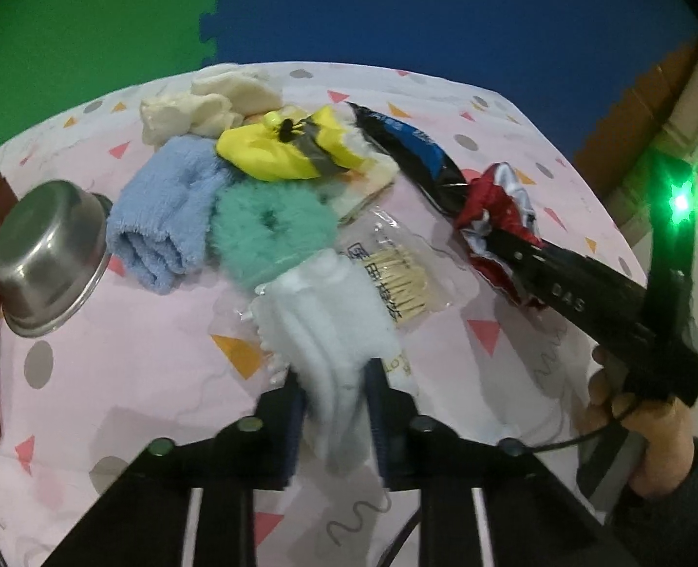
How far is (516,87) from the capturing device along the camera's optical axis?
18.27 inches

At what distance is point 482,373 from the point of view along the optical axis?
0.17m

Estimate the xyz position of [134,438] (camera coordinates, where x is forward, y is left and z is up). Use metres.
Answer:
(0.107, 0.107, -0.078)

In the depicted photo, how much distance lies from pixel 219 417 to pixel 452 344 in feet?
0.45

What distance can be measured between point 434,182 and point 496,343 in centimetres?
12.9

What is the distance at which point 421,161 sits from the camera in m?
0.23

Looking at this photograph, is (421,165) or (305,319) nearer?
(305,319)

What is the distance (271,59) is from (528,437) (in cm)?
51.3

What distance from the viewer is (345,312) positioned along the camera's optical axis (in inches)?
4.77

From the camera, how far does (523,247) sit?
0.17 metres

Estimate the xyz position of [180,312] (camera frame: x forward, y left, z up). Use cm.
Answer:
(14.8, 9.4, -1.6)

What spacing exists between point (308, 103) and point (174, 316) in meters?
0.26

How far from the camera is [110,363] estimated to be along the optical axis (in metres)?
0.12

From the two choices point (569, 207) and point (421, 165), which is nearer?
point (421, 165)

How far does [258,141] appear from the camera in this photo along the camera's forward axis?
0.511 feet

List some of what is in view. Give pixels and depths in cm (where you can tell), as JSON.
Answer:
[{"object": "white fleecy cloth", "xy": [334, 330], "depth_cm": 11.9}, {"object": "green fluffy ring", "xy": [271, 233]}, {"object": "tilted steel bowl", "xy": [47, 262]}, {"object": "blue towel", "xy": [164, 218], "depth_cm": 12.4}, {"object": "pink patterned tabletop", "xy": [120, 349], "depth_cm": 12.9}]

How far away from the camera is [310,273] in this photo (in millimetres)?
123

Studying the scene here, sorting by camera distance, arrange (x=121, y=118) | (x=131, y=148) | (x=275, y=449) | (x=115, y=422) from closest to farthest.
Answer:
(x=275, y=449) → (x=115, y=422) → (x=131, y=148) → (x=121, y=118)
